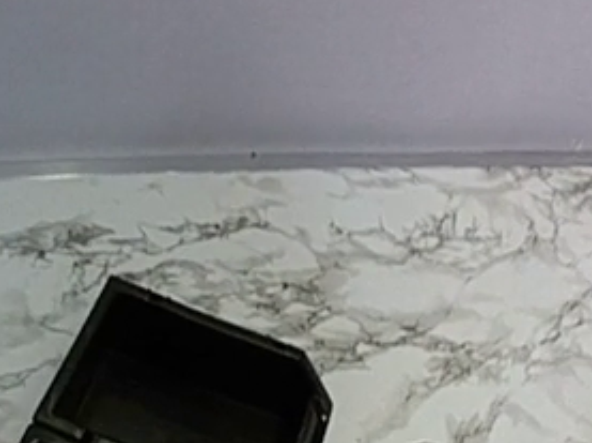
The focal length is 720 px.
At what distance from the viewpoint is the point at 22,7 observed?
518mm

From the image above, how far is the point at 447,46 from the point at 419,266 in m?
0.22

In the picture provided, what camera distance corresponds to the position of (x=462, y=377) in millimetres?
606

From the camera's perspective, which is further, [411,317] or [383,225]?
[383,225]

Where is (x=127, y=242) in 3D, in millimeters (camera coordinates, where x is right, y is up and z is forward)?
(-142, -18, 594)

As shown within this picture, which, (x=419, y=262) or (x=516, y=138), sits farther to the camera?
(x=516, y=138)

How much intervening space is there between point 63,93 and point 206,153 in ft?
0.52

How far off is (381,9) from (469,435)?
37.6cm

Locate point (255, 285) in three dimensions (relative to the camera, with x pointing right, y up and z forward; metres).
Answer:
(-0.034, -0.054, 0.605)

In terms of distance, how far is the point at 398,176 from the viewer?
0.76m

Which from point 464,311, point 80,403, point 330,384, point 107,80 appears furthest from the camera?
point 464,311

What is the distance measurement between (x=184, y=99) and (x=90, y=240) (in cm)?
15.9

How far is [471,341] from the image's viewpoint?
0.64 metres

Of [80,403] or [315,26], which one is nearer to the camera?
[80,403]

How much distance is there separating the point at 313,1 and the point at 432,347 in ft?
1.03

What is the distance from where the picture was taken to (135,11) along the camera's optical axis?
55.7 cm

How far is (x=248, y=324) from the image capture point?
1.896 feet

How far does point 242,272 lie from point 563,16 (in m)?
0.43

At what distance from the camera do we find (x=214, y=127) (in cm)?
68.7

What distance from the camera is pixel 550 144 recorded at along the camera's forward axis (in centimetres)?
88.5

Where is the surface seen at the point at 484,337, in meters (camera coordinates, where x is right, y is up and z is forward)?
(0.174, -0.103, 0.643)

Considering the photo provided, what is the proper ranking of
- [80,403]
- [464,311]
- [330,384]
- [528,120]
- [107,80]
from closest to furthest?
[80,403] < [330,384] < [107,80] < [464,311] < [528,120]

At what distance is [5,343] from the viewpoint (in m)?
0.50
